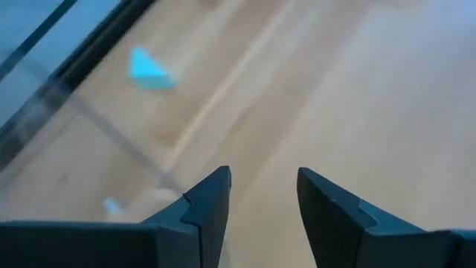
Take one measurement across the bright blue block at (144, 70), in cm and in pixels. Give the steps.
Actual span: about 4.7 cm
Endpoints: (131, 57), (162, 88)
Span in the image = sqrt((162 - 131)^2 + (88 - 57)^2) = 44 px
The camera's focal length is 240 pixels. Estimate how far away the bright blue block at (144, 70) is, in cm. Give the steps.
Depth = focal length * actual span / span in the image = 240 * 4.7 / 44 = 25.6 cm
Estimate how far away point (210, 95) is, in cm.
27.7
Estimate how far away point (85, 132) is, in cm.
27.2
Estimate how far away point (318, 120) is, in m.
0.26
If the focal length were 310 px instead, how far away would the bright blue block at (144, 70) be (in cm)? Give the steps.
Depth = focal length * actual span / span in the image = 310 * 4.7 / 44 = 33.1 cm
